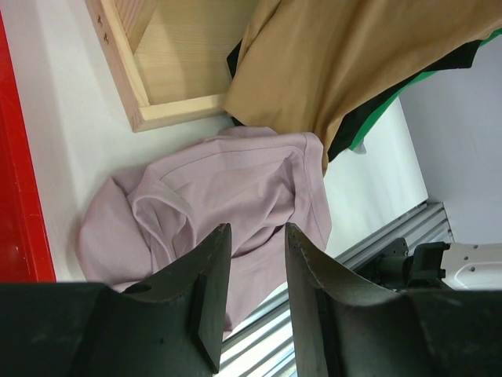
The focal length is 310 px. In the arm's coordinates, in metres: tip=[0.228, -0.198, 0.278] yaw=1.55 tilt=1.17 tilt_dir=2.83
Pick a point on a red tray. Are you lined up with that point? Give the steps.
Red tray: pixel (18, 194)
Spot straight below the gripper: (141, 243)
Offset right in the picture ≈ -0.114 m
Offset up in the picture ≈ 0.037 m
Picture right, in the arm's axes = (cos(yaw), sin(yaw)) = (cos(1.55), sin(1.55)) = (0.021, 1.000)
Picture up, in the arm's axes = (-sin(yaw), cos(yaw)) = (-1.000, 0.021)
Move = offset right · picture right + offset up · picture up = -0.114 · (0.021, 1.000) + 0.037 · (-1.000, 0.021) = (-0.039, -0.113) m
Target = tip + move = (0.228, -0.198) + (-0.039, -0.113) = (0.189, -0.311) m
Length of the move = √((-0.039)² + (-0.113)²) = 0.120 m
Lined up (within 0.02 m)? 0.120 ≥ 0.02, so no
